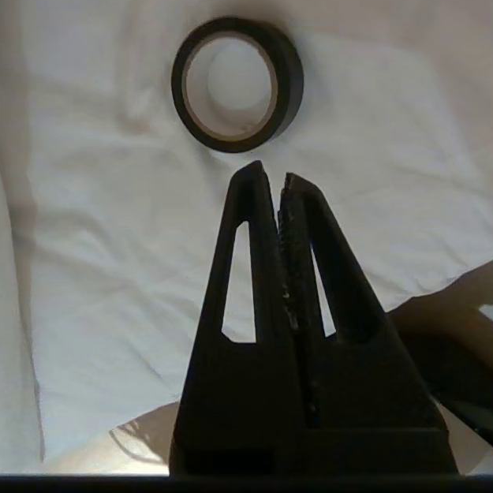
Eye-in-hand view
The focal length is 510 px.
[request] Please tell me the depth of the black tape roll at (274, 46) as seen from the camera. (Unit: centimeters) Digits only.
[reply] 21.0
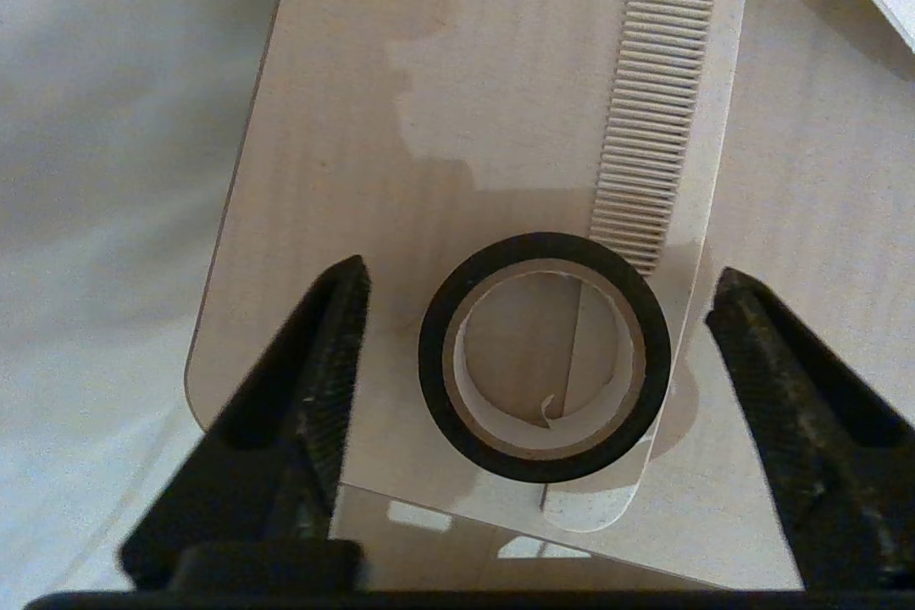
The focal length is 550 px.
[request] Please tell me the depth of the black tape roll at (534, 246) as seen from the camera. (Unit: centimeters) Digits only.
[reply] 10.6
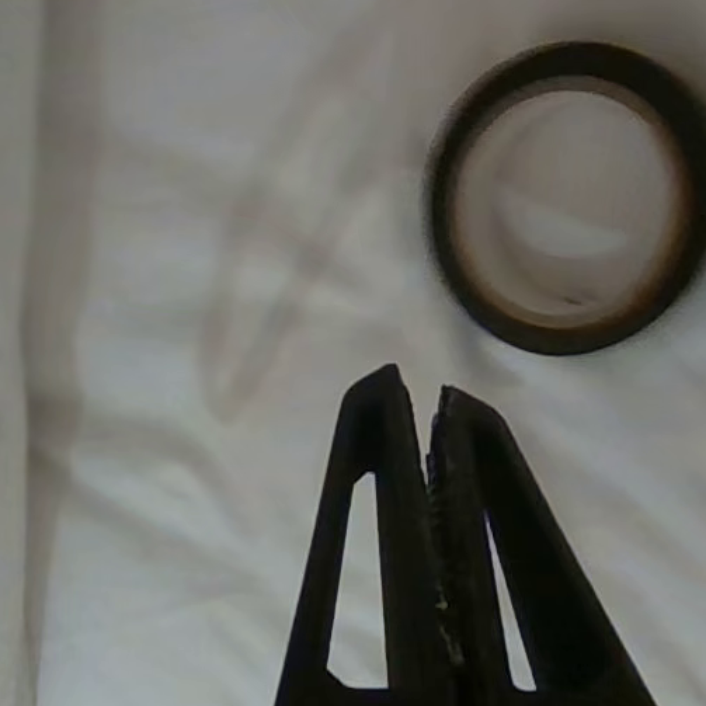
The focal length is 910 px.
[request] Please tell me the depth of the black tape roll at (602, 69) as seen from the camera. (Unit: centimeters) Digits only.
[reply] 16.7
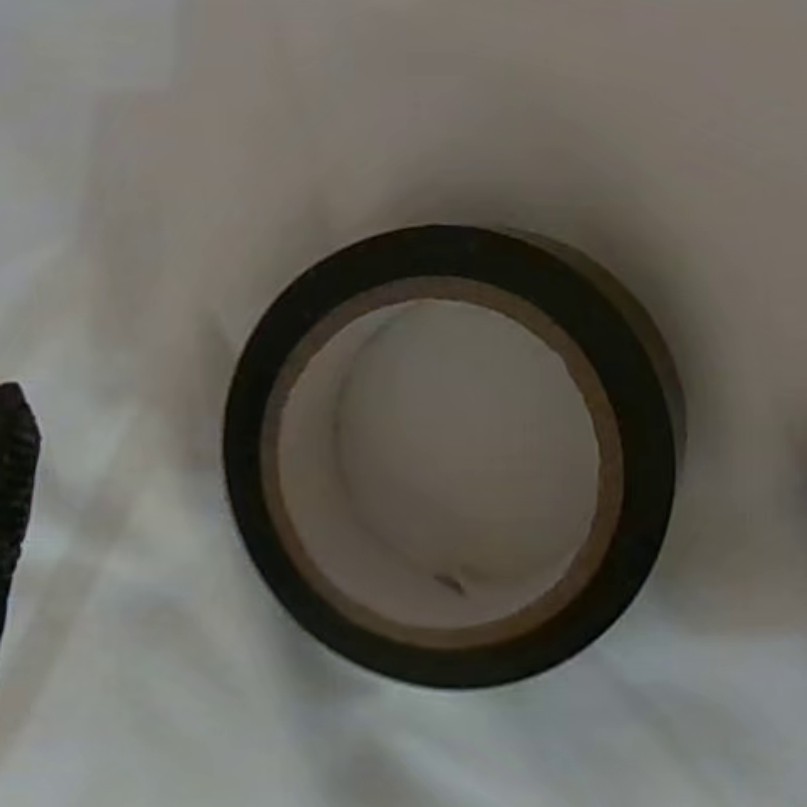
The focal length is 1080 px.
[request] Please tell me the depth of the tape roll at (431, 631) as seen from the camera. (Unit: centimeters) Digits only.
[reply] 13.9
